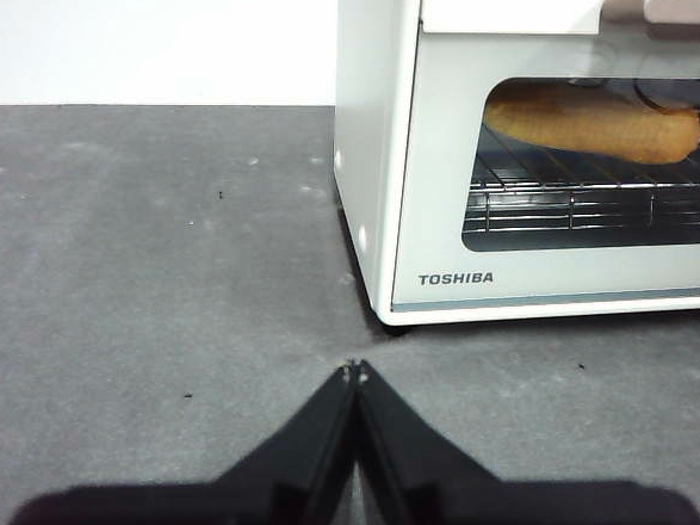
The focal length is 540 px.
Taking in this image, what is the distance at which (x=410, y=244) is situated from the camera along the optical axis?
27.1 cm

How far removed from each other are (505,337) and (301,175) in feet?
0.90

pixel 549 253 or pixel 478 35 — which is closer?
pixel 478 35

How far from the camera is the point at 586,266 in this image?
292 mm

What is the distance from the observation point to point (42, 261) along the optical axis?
0.38 meters

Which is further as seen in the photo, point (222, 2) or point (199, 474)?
point (222, 2)

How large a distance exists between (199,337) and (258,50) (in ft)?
1.55

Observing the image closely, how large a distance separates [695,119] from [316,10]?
507 millimetres

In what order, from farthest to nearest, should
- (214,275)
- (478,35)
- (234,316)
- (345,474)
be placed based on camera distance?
(214,275)
(234,316)
(478,35)
(345,474)

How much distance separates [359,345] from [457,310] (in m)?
0.06

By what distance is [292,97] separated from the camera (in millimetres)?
716

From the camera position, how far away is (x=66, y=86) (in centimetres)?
67.1

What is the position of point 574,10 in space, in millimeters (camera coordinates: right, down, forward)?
(88, -100, 215)

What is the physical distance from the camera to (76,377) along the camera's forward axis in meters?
0.29

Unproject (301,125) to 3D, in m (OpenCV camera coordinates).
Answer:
(-0.058, -0.163, 0.650)

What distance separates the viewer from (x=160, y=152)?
1.849ft

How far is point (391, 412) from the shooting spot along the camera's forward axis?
0.10 metres
